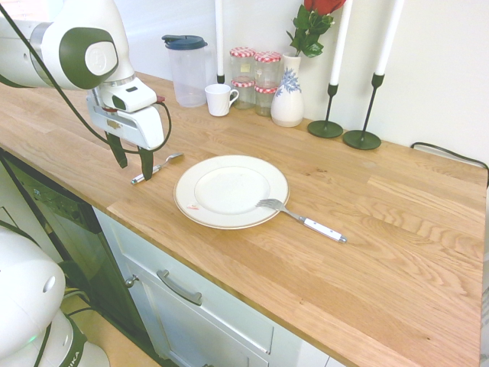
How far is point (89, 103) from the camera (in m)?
0.624
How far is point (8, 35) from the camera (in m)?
0.422
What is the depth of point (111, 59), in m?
0.471
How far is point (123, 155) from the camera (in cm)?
69.1
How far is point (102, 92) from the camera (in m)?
0.532
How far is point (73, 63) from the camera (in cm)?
41.8
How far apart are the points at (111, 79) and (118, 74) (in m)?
0.016
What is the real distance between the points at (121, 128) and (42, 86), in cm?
15.4
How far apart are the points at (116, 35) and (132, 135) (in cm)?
17.5
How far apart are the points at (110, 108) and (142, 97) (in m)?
0.080
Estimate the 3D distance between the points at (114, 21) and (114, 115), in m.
0.172
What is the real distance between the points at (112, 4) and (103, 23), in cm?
4.3
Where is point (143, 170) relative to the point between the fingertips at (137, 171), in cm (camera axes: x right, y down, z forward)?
2.9, 0.0, -4.3
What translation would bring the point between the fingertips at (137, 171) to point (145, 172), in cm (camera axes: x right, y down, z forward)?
3.4, 0.3, -4.5
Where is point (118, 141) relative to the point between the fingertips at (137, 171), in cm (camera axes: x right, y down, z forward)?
-3.5, -6.7, -2.1
